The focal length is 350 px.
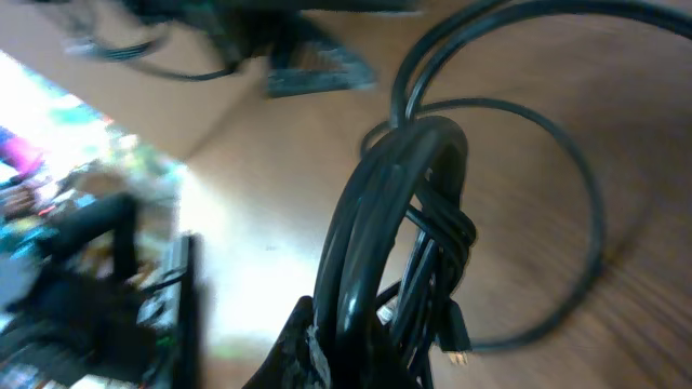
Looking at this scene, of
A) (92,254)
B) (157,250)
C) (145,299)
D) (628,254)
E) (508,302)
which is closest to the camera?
(628,254)

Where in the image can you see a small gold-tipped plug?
(456, 329)

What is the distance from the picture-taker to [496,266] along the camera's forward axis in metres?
0.226

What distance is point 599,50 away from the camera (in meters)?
0.261

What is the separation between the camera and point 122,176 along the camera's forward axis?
2.274 m

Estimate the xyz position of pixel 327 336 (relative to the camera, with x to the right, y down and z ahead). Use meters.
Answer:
(-0.003, 0.031, 0.075)

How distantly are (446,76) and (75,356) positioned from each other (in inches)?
16.75

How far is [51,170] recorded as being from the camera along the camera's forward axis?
80.31 inches

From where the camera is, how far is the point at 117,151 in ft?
7.329

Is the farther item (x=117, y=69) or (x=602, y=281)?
(x=117, y=69)

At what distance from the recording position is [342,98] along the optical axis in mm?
482

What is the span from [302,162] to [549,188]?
0.300 meters

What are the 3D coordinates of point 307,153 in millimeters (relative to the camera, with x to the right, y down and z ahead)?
(-47, -52, 463)

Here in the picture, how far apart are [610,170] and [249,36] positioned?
0.744 feet

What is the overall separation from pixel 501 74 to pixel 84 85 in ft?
2.553

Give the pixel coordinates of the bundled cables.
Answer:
(402, 205)

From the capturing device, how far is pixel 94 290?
1.101ft

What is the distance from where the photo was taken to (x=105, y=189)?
211.8 centimetres
